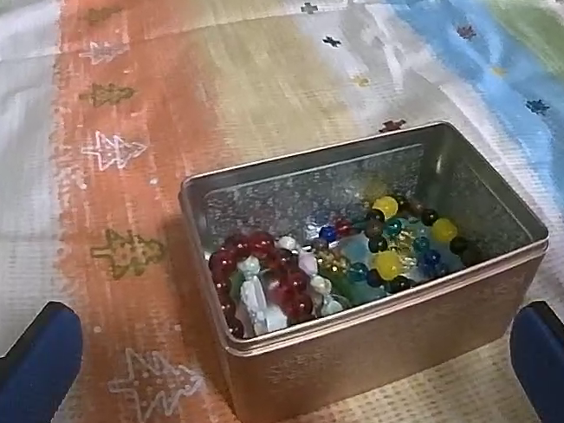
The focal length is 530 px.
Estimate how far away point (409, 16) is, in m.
0.495
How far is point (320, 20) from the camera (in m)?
0.474
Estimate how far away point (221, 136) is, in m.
0.354
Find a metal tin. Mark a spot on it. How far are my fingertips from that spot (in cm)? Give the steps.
Where the fingertips would meet: pixel (294, 300), depth ≈ 13.1 cm
Metal tin: pixel (297, 369), depth ≈ 18.6 cm
Forward = object depth - fingertip depth = 18.6 - 13.1 = 5.5 cm
Right of the fingertips ≈ 0.1 cm
Down from the fingertips ≈ 4.2 cm
Total distance = √(forward² + right² + down²) = √(5.5² + 0.1² + 4.2²) = 6.9 cm
